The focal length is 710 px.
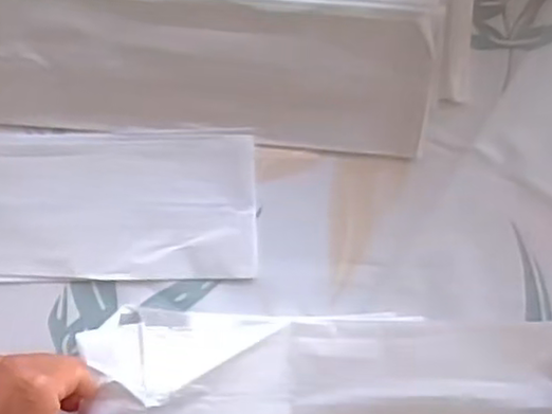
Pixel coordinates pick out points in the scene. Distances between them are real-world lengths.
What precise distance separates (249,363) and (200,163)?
115 mm

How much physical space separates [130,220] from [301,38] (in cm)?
14.1

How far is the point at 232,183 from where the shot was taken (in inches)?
16.15

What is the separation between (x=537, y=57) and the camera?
440 millimetres

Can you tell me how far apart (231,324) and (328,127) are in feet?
0.411

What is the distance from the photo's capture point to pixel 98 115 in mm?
405

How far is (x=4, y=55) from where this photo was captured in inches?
15.12

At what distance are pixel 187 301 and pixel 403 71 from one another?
6.94 inches

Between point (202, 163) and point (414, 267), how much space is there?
0.135m

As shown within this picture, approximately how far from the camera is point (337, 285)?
412mm

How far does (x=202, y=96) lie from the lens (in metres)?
0.408

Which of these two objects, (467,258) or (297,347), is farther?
(467,258)

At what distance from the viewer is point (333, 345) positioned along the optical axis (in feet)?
1.260

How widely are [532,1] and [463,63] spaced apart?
6.5cm

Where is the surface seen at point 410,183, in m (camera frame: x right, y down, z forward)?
(0.077, -0.014, 0.421)

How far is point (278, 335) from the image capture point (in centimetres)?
38.2

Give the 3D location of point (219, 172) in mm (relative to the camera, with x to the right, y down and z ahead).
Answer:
(-33, -20, 410)

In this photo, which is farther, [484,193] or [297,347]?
[484,193]

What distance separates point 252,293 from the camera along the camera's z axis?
1.331 feet

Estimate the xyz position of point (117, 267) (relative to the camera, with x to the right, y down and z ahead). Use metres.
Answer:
(-0.089, 0.034, 0.397)
